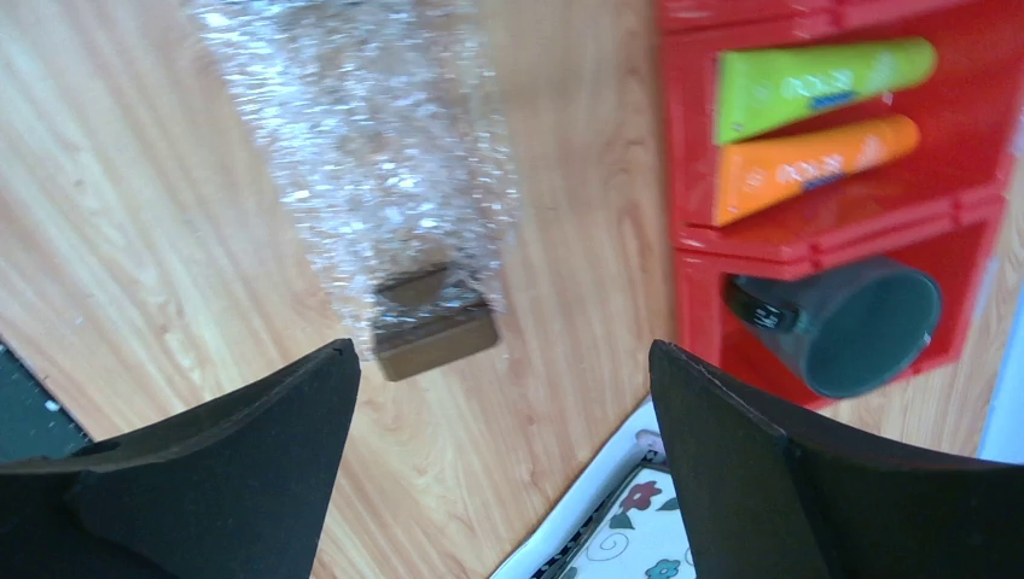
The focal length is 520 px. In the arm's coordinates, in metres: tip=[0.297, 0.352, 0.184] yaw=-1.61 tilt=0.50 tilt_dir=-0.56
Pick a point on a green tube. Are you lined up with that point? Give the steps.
Green tube: at (784, 85)
Spot straight below the gripper: (422, 195)
Error right in the image ≈ 0.188 m
Error up in the image ≈ 0.056 m
Image right, in the arm's axes = (cos(yaw), sin(yaw)) = (cos(-1.61), sin(-1.61)) = (-0.039, -0.999)
Image up, in the arm's axes = (-sin(yaw), cos(yaw)) = (0.999, -0.039)
Move = error right × image right + error up × image up = 0.188 × (-0.039, -0.999) + 0.056 × (0.999, -0.039) = (0.049, -0.190) m
New position = tip + move = (0.297, 0.352) + (0.049, -0.190) = (0.346, 0.162) m
Distance to move = √(0.049² + (-0.190)²) = 0.196 m
Lined up (within 0.02 m)? 0.196 ≥ 0.02, so no
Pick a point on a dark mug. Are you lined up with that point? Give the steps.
Dark mug: at (837, 304)
Spot straight below the gripper: (422, 195)
Error right in the image ≈ 0.210 m
Error up in the image ≈ -0.053 m
Image right, in the arm's axes = (cos(yaw), sin(yaw)) = (cos(-1.61), sin(-1.61)) = (-0.039, -0.999)
Image up, in the arm's axes = (-sin(yaw), cos(yaw)) = (0.999, -0.039)
Move = error right × image right + error up × image up = 0.210 × (-0.039, -0.999) + (-0.053) × (0.999, -0.039) = (-0.061, -0.208) m
New position = tip + move = (0.297, 0.352) + (-0.061, -0.208) = (0.236, 0.144) m
Distance to move = √((-0.061)² + (-0.208)²) = 0.217 m
Lined up (within 0.02 m)? 0.217 ≥ 0.02, so no
